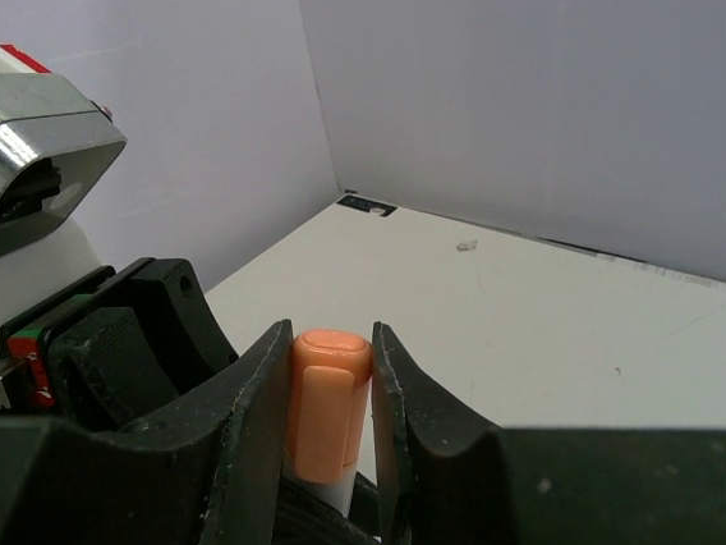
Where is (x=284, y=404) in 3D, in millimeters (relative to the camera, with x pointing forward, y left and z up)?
(122, 19, -32)

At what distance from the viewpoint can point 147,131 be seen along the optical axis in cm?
62.4

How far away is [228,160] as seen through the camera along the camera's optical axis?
72.6 centimetres

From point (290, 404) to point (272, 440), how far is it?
29mm

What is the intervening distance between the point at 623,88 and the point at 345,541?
55.9cm

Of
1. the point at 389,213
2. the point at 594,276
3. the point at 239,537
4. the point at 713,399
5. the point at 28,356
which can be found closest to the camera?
the point at 239,537

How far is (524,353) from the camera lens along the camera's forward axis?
0.524m

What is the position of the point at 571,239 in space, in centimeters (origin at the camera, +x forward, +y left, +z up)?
(68.5, -28.4, 4.4)

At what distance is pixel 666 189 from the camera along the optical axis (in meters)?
0.573

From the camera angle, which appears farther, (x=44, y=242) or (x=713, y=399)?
(x=713, y=399)

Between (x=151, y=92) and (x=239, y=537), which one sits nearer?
(x=239, y=537)

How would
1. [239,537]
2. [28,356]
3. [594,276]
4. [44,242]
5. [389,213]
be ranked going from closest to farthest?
[239,537] → [28,356] → [44,242] → [594,276] → [389,213]

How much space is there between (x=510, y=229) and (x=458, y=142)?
148mm

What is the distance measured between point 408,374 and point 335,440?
44mm

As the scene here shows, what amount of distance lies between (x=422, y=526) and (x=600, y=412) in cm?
45.9

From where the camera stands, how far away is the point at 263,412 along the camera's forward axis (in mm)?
95

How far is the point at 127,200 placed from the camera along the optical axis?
62.8cm

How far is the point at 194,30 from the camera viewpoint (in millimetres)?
633

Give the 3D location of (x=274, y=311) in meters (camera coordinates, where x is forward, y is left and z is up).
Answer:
(0.646, 0.115, -0.051)

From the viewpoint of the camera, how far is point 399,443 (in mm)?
69

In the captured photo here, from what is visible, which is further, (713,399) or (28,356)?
(713,399)

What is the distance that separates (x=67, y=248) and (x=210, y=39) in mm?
594

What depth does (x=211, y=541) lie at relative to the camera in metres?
0.064
